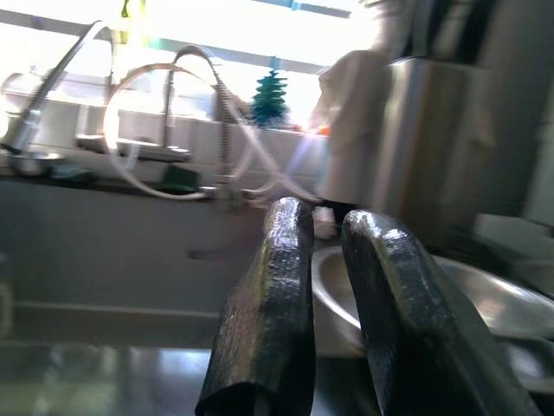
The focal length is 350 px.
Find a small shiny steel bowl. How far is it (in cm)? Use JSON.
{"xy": [29, 164], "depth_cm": 55.2}
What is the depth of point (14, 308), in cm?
58.0
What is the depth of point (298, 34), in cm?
64.1
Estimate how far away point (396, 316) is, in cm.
6.1
